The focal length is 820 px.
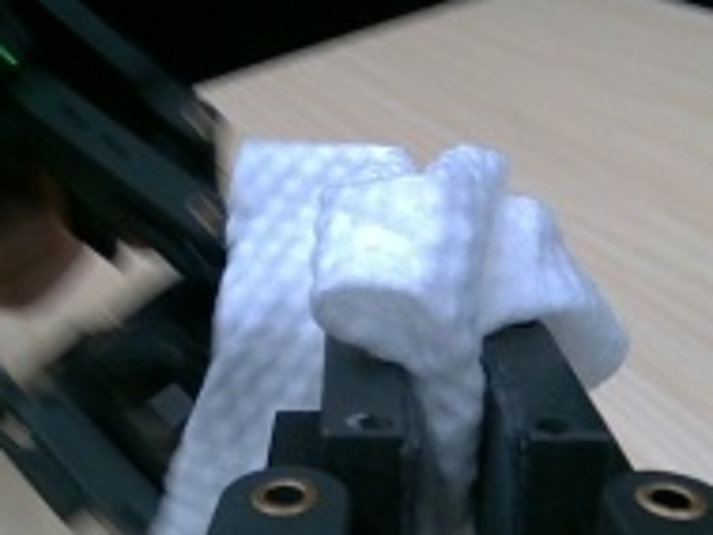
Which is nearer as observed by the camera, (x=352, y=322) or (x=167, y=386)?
(x=352, y=322)

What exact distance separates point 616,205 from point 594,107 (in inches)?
4.02

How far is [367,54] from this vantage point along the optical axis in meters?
0.55

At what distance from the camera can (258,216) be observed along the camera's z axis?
0.11m

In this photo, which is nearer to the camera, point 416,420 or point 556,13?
point 416,420

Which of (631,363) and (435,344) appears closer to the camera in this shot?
(435,344)

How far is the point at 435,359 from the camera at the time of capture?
0.283 feet

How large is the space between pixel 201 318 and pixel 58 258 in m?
0.07

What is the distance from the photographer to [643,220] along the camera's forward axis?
35.6 centimetres

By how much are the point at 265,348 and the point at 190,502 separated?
0.02 metres

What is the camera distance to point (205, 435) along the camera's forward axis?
0.10m

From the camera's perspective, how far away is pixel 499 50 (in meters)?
0.53

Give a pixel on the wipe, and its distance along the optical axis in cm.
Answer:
(397, 250), 8.9 cm

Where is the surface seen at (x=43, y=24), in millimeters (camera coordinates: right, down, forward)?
(-65, -51, 172)

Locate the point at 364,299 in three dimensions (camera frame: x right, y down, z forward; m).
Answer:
(0.001, 0.003, 0.087)

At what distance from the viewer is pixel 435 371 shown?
0.09 meters

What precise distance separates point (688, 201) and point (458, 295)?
31.0cm

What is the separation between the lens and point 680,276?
32.1cm
